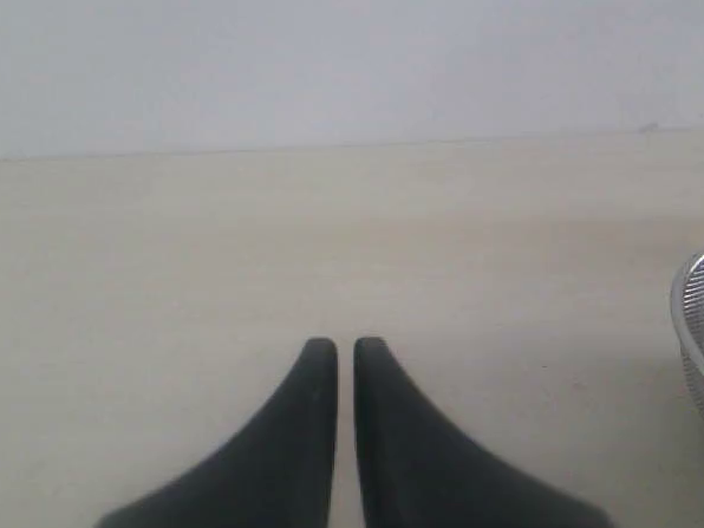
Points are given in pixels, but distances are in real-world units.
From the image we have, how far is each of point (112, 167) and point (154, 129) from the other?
67mm

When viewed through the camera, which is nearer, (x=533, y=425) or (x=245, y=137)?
(x=533, y=425)

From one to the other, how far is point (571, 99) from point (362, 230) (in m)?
0.333

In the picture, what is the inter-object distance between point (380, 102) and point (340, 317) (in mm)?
333

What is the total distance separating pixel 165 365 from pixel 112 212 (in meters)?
0.227

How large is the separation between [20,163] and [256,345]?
16.81 inches

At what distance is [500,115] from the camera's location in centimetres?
66.9

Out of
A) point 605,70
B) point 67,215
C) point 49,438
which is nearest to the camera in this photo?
point 49,438

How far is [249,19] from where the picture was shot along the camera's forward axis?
593mm

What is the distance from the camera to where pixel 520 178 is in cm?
57.7

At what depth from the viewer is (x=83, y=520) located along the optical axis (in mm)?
287

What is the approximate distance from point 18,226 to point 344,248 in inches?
11.73

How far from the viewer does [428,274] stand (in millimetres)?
445

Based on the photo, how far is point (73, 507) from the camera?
0.959 feet

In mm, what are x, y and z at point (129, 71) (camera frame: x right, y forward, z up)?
(-238, 620, 206)

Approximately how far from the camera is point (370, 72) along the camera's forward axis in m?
0.631

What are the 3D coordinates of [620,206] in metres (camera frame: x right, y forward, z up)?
(0.242, 0.528, 0.052)

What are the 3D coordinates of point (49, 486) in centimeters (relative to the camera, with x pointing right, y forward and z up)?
(-15.5, 30.3, -11.3)

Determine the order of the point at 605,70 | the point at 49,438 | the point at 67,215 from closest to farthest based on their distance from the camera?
the point at 49,438, the point at 67,215, the point at 605,70

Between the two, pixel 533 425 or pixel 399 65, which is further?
pixel 399 65

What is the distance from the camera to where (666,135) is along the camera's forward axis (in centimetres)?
66.3

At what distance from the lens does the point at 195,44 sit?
0.605m

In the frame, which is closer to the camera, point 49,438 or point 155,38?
point 49,438
